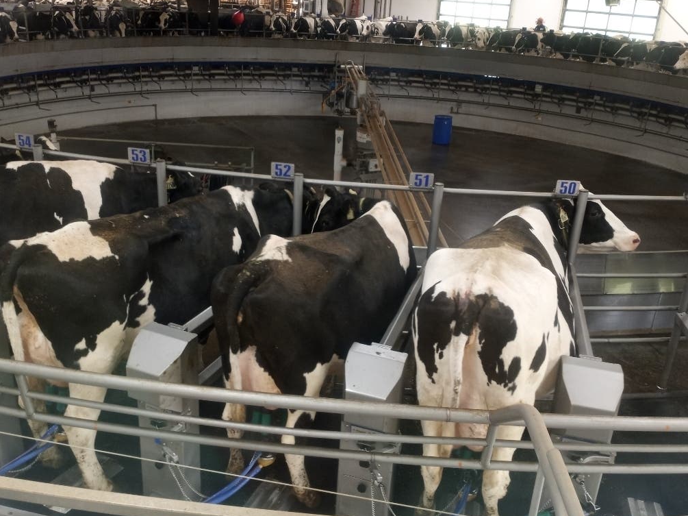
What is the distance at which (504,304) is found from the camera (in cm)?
281

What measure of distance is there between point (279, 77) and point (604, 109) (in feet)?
23.9

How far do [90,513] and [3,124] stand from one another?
1049 centimetres

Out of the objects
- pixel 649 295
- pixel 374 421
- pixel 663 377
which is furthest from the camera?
pixel 649 295

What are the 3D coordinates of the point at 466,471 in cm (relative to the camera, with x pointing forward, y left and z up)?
(353, -67, -117)

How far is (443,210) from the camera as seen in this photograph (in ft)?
29.8

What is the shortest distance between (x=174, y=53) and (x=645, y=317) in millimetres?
11424

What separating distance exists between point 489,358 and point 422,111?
1291cm

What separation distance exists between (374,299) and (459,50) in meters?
12.3

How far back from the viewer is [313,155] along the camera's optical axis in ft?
38.2

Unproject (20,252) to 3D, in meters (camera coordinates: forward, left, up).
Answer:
(3.01, 1.54, 0.03)

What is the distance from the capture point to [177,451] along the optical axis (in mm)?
2940

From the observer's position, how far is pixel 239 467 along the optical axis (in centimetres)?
337

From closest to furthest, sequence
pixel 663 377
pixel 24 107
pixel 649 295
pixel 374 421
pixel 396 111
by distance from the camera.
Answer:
pixel 374 421
pixel 663 377
pixel 649 295
pixel 24 107
pixel 396 111

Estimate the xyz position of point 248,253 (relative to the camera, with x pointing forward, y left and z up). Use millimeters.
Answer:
(4419, 662, 34)

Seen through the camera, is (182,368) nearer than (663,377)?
Yes

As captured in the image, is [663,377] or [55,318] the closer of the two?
[55,318]

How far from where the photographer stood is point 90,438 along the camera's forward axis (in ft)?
10.7

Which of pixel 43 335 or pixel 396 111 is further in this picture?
pixel 396 111

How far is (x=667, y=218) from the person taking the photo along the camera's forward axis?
9.39 meters

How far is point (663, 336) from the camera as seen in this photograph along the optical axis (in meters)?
5.71

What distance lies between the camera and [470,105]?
14923 millimetres

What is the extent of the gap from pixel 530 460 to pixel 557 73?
1182 cm
